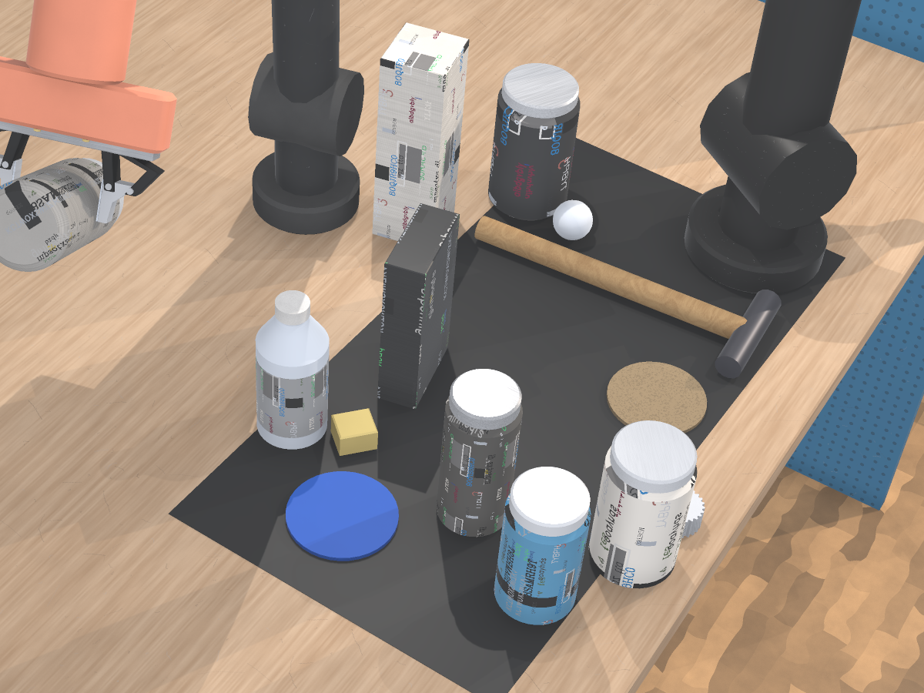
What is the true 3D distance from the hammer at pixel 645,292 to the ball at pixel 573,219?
Approximately 0.4ft.
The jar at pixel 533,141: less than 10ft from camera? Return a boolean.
True
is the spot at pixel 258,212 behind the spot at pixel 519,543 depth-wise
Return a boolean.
True
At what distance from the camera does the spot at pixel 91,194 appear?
Approximately 3.9ft.
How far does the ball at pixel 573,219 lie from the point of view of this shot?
Approximately 5.8ft.
